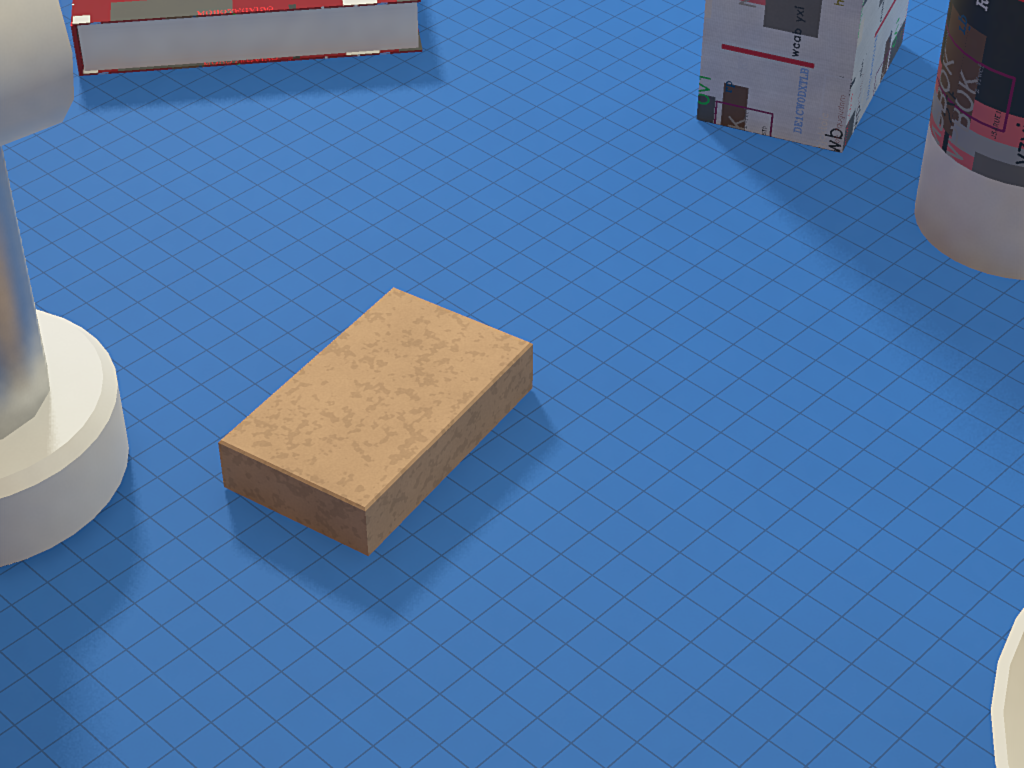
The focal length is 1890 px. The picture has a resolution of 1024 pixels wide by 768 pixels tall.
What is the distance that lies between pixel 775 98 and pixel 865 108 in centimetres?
4.8

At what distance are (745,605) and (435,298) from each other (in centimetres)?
17.9

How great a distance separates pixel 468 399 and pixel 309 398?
0.051 meters

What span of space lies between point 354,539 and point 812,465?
0.152 meters

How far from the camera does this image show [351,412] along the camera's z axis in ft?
1.977

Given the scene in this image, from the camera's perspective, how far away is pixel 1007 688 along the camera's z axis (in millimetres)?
467

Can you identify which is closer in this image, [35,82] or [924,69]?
[35,82]

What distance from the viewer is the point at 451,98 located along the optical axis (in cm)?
78.5

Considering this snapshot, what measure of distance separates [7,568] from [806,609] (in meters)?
0.244

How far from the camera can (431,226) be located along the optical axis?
0.716 metres

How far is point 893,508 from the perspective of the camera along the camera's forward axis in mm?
599

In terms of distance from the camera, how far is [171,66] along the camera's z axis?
80.2 cm

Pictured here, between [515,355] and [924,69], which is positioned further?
[924,69]

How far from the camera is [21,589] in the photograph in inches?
22.52

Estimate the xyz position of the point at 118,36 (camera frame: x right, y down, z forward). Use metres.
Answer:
(-0.165, -0.146, 0.791)

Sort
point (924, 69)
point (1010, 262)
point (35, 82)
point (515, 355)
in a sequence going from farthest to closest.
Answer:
point (924, 69) > point (1010, 262) > point (515, 355) > point (35, 82)

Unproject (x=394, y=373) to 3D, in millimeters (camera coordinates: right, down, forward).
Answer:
(-38, -3, 617)

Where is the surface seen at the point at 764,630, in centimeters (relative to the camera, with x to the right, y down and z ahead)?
(7.5, 7.3, 56.0)

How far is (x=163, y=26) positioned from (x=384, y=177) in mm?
128

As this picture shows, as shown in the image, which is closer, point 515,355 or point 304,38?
point 515,355

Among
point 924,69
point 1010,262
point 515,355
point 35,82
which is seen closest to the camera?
point 35,82

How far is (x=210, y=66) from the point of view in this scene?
0.804 metres

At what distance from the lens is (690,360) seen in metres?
0.655
